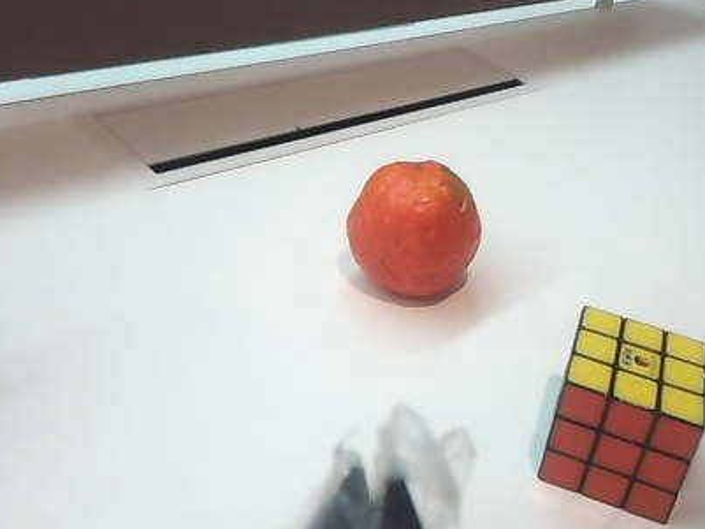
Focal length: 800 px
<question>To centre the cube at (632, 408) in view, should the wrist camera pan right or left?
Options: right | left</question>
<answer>right</answer>
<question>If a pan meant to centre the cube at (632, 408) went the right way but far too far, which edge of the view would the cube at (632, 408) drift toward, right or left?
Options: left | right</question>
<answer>left</answer>
